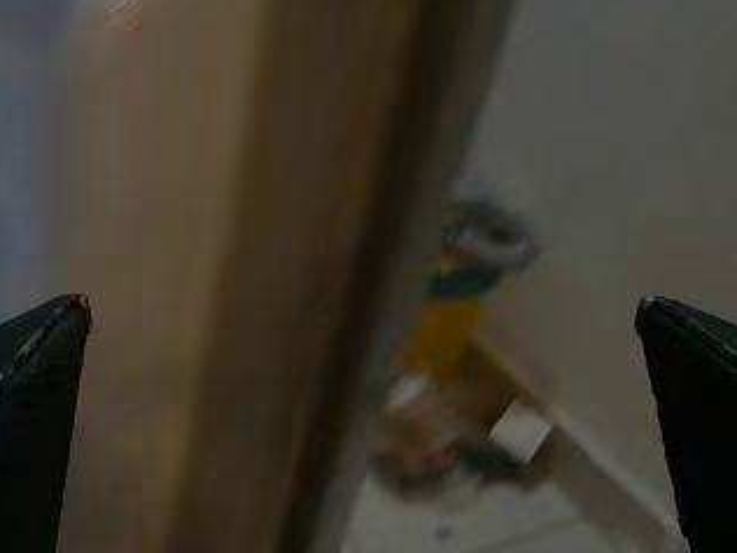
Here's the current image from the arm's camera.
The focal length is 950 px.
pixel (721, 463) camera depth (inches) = 3.8
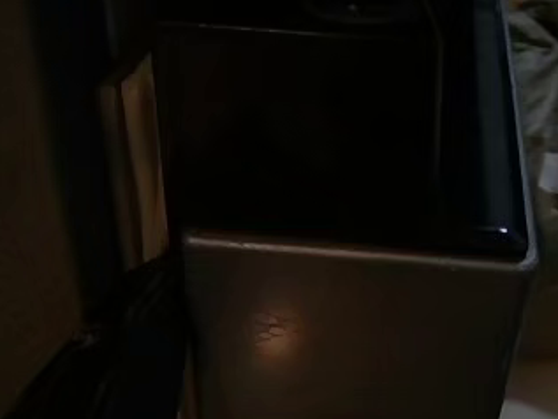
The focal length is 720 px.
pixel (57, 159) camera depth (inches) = 3.9
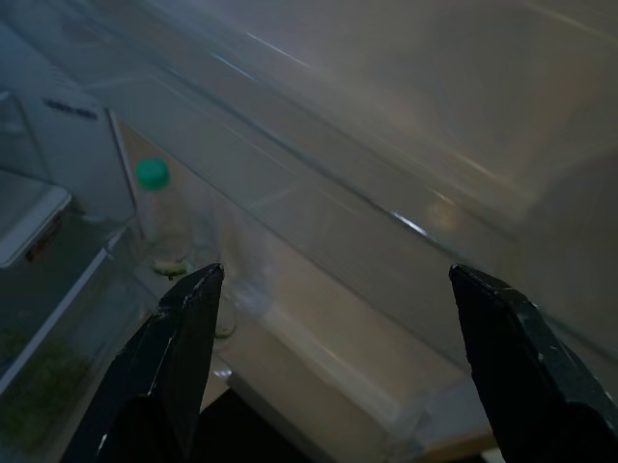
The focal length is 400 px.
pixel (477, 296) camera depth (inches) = 3.8
